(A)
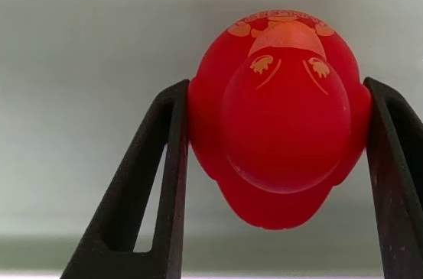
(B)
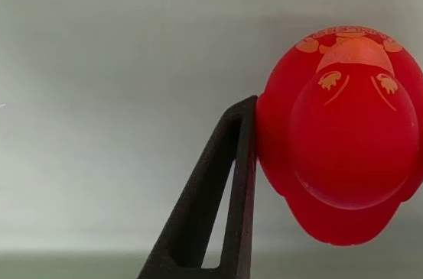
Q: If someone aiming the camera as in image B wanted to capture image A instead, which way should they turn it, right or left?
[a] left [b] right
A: b
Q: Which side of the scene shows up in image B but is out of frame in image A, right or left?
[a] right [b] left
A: b
